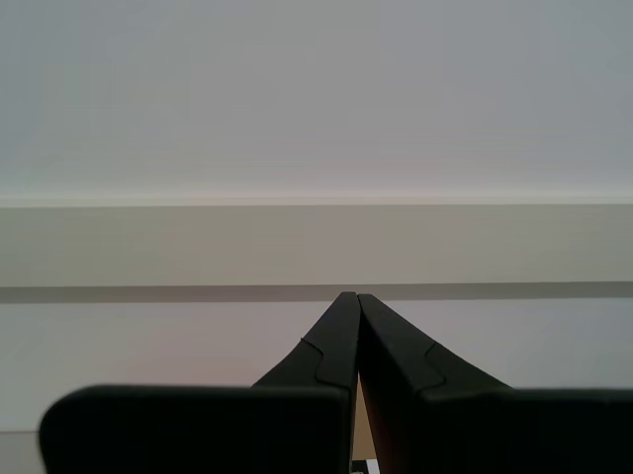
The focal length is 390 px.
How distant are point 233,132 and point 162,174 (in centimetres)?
8.4

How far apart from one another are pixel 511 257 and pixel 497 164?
0.320 ft

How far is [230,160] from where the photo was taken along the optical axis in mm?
379

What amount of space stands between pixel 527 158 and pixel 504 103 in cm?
5.9

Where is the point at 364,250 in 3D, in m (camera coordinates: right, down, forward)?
(0.049, 0.014, 0.399)

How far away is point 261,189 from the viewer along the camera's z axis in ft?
1.274

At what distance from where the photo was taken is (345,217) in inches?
15.27

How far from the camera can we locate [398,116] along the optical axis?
36.4 centimetres

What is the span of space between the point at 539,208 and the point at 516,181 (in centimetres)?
3.5

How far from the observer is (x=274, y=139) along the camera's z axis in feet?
1.220

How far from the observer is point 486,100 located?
358 millimetres

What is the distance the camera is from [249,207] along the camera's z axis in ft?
1.264

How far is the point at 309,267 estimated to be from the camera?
406 mm

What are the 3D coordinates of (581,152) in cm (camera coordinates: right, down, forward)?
(25.5, -8.2, 37.3)

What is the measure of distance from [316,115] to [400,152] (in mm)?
88

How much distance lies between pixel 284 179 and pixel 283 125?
5.1 cm

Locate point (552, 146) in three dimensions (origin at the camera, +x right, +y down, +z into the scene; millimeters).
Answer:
(226, -87, 371)

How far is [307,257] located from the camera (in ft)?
1.321
